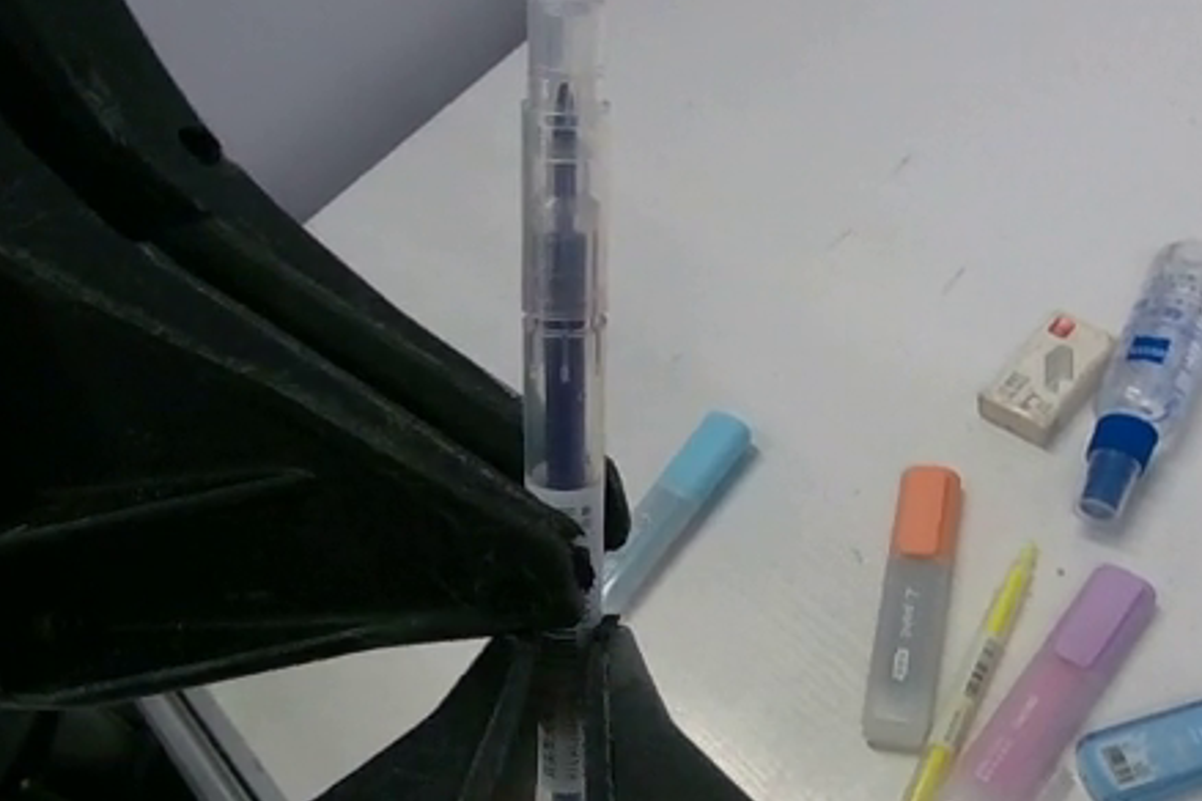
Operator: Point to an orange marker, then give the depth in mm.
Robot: x=909, y=604, 407 millimetres
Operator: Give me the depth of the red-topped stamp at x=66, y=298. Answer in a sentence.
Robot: I'd need a view that shows the red-topped stamp, and this one doesn't.
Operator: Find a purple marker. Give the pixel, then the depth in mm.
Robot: x=1049, y=698, 373 millimetres
